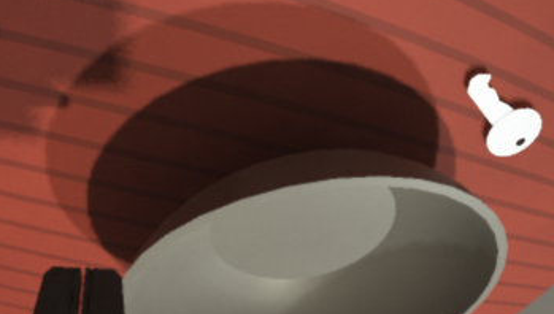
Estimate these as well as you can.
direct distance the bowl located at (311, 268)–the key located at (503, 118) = 8.7 cm
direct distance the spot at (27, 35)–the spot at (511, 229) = 18.8 cm
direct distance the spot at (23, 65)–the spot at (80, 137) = 2.8 cm
